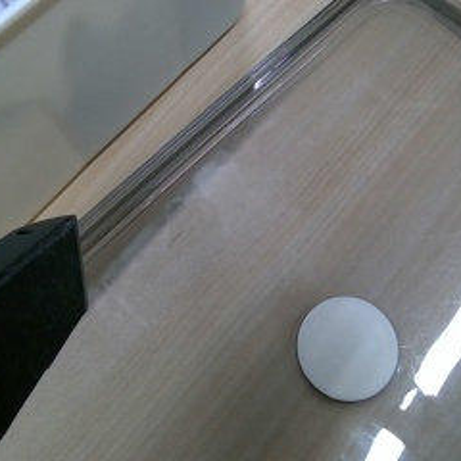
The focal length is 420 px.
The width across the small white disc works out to thirty-six millimetres.
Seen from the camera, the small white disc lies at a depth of one hundred forty-six millimetres.
